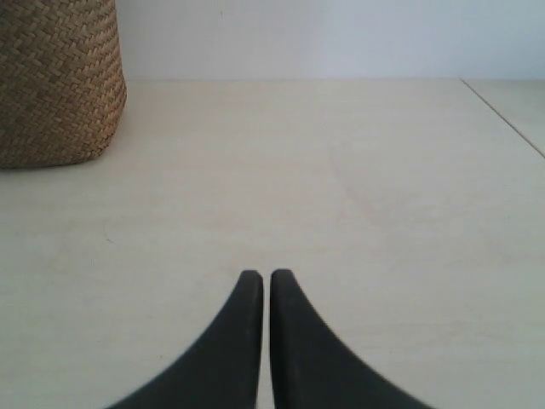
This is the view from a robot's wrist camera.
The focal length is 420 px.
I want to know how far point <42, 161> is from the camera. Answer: It's roughly 45.0 centimetres from the lens.
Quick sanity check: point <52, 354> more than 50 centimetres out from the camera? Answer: No
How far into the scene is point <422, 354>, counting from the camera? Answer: Maybe 29.3 centimetres.
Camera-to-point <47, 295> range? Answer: Roughly 32.5 centimetres.
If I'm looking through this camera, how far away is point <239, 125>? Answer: Estimated at 55.0 centimetres.
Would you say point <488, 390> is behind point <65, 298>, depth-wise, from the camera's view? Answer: No
